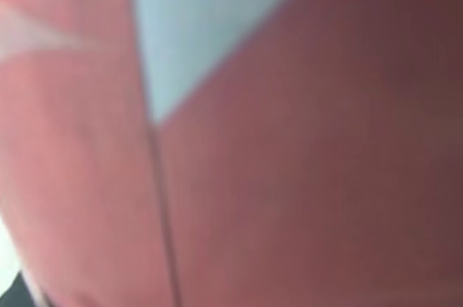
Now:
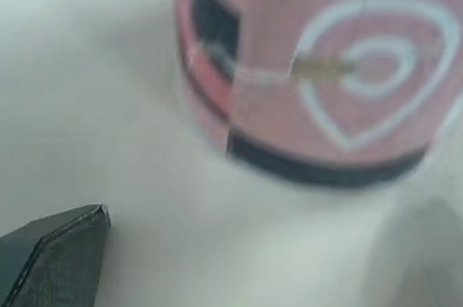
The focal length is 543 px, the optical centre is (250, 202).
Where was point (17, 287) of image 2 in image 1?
on the gripper
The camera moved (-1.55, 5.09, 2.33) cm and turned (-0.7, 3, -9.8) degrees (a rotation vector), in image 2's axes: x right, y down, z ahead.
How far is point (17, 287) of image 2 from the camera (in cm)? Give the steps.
Match in image 1: it moves with the camera, so can't triangulate
Depth ≈ 6.6 cm
